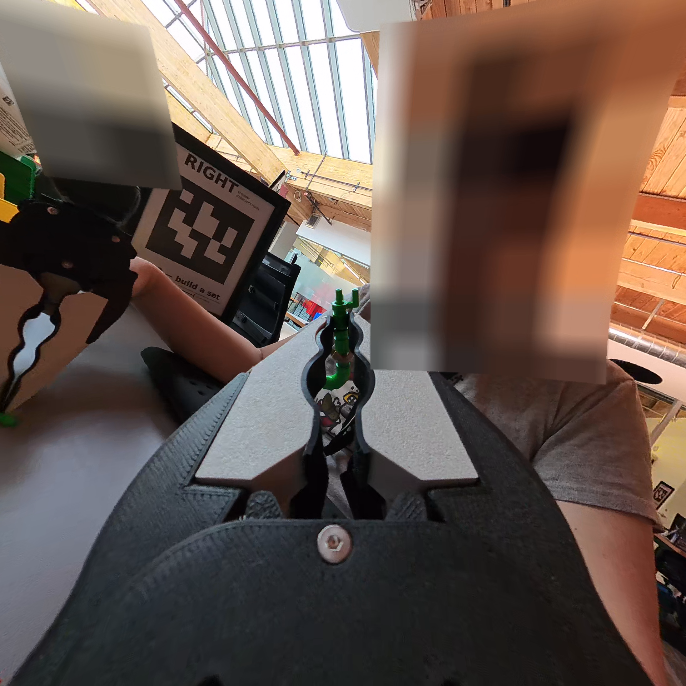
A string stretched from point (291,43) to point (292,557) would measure 703.6 centimetres.
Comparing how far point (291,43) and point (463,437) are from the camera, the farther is point (291,43).
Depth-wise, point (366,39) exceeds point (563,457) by 203.1 centimetres.
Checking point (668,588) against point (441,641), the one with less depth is point (441,641).
